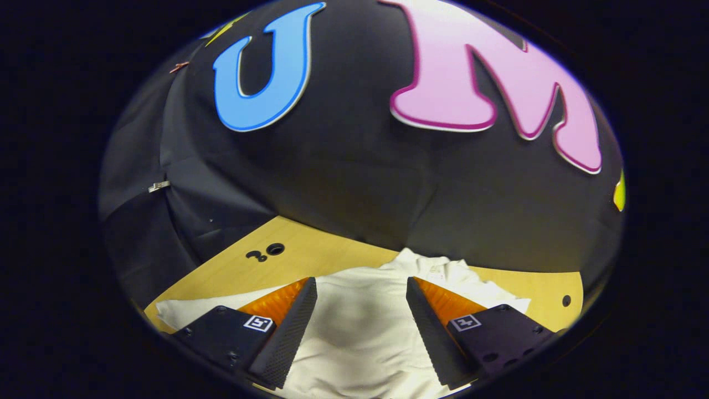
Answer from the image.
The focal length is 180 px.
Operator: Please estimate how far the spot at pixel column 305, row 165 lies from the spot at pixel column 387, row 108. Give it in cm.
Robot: 18.8 centimeters
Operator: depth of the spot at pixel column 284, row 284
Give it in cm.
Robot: 31.9 centimeters
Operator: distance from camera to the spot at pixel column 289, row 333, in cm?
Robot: 6.7 centimeters
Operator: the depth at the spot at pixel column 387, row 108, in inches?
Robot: 7.4 inches
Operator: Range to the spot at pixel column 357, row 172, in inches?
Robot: 11.0 inches
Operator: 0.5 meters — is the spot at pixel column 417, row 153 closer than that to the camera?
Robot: Yep
